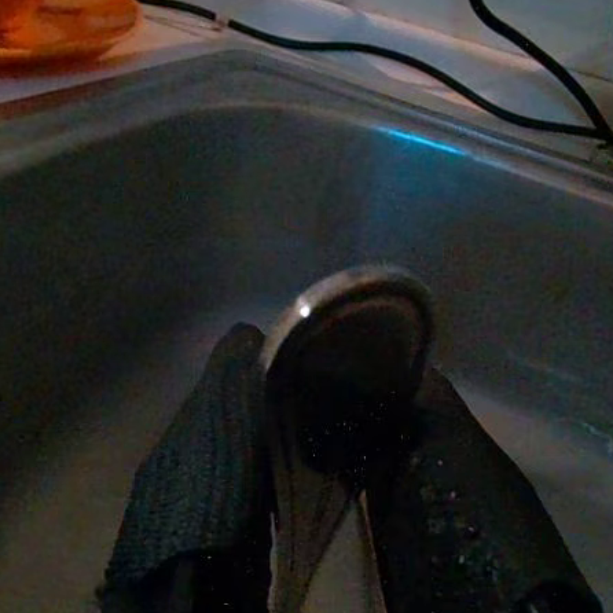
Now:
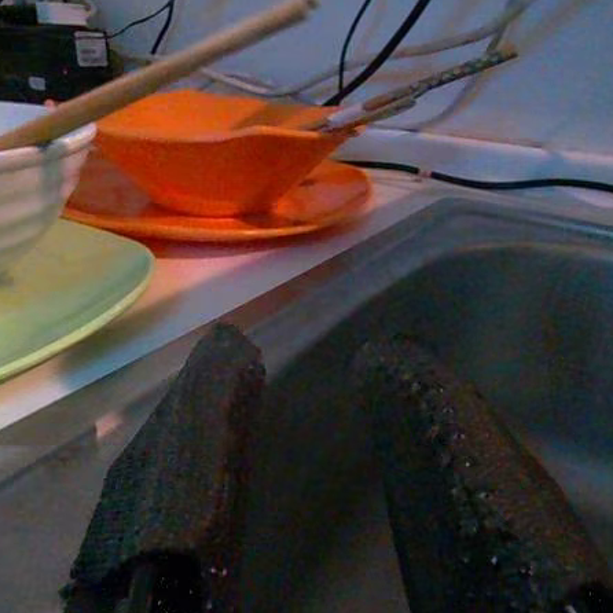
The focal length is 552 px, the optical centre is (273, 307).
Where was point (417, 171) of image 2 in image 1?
[213, 16]
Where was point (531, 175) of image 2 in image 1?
[333, 36]
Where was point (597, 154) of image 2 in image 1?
[398, 20]
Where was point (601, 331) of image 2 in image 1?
[369, 208]
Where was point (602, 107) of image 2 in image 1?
out of view
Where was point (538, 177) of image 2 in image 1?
[339, 40]
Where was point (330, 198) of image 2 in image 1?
[85, 28]
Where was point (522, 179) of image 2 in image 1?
[325, 40]
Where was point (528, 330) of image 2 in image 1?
[297, 202]
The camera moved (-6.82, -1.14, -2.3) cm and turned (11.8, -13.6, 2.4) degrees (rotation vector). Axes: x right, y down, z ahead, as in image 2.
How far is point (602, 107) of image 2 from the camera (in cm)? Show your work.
Match in image 1: out of view, so can't triangulate
Depth by eye: about 38.0 cm
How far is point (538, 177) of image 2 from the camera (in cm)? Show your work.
Match in image 1: (339, 40)
Lens distortion: small
With the camera's turn undone = (339, 40) rotated by (-11.8, 13.6, -2.4) degrees = (459, 154)
Parallax in x = 459 - 538 = -79 px
Pixels from centre = 459 - 273 = 186 px
Depth = (focal length * move right - pixels from centre * move ahead) / parallax = (552 * (-6.82) - 186 * (-2.3)) / (-79) = (-3764.64 - (-427.8)) / (-79) = -3336.84 / (-79) = 42.2 cm
